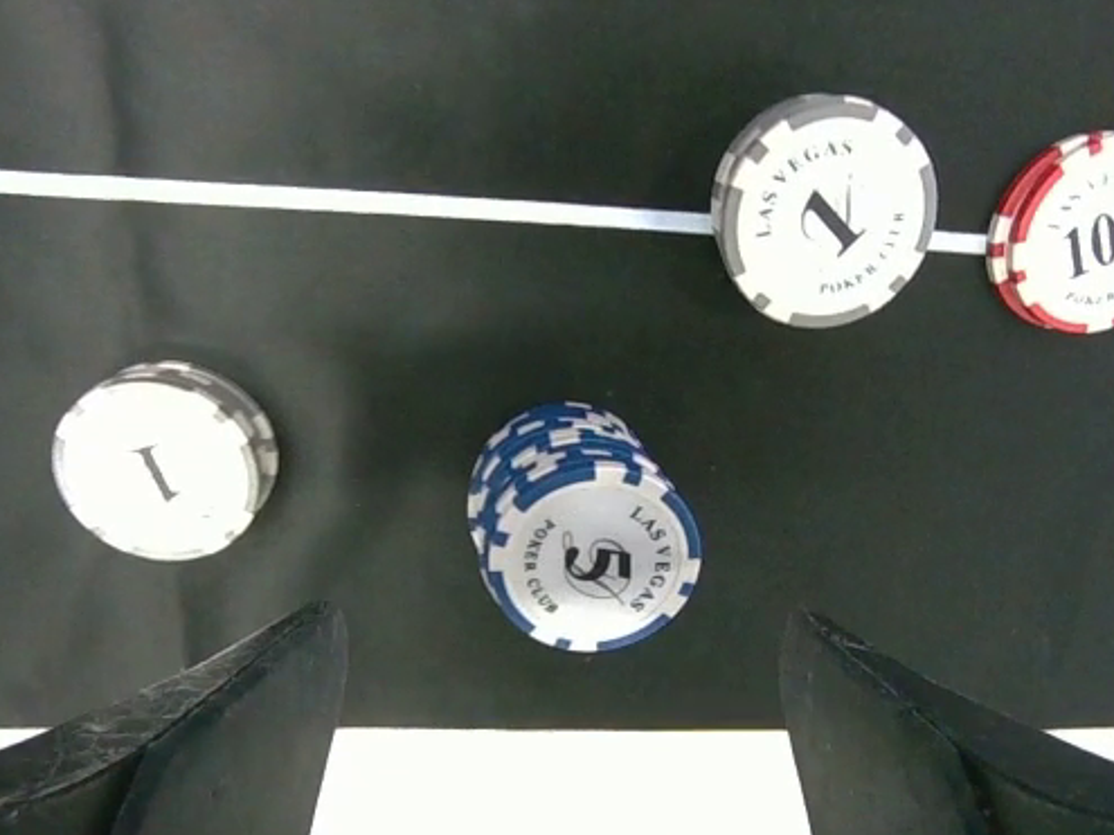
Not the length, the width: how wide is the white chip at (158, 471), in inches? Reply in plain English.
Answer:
The span of the white chip at (158, 471) from edge to edge is 1.6 in.
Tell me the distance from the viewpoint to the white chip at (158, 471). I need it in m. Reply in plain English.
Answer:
The white chip at (158, 471) lies at roughly 0.177 m from the camera.
